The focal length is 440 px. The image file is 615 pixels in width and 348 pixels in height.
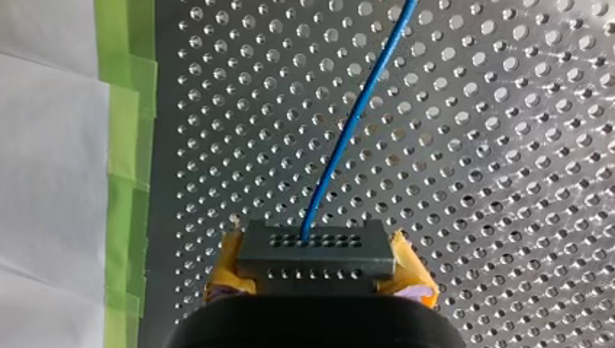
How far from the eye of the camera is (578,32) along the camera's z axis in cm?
27.1

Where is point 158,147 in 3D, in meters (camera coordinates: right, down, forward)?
(-0.126, -0.033, 0.367)

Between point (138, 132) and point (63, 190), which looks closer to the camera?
point (138, 132)

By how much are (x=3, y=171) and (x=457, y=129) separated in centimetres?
42.2

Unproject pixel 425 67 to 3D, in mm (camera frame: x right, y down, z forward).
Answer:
(80, -81, 300)

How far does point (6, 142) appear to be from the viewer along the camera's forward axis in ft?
1.35

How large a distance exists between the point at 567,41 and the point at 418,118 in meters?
0.10

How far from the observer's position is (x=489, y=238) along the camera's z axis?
33.4cm

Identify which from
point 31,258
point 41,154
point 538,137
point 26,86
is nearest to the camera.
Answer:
point 538,137

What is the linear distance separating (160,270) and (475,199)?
290mm

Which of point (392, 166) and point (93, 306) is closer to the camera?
point (392, 166)

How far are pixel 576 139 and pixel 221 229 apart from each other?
0.924 ft

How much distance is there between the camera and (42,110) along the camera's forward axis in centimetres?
38.2

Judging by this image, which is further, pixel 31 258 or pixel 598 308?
pixel 31 258

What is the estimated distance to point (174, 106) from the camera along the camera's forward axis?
0.35m

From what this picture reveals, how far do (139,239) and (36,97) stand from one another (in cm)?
15.1

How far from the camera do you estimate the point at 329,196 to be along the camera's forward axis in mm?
352

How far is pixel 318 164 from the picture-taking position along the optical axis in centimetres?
34.2

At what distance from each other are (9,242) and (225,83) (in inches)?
12.73

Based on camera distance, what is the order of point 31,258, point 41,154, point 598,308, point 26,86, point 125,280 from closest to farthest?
point 598,308
point 26,86
point 41,154
point 125,280
point 31,258

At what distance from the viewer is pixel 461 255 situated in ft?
1.13

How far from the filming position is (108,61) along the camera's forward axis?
1.140 ft

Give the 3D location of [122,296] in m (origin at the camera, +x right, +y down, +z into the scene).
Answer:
(-0.188, 0.111, 0.442)
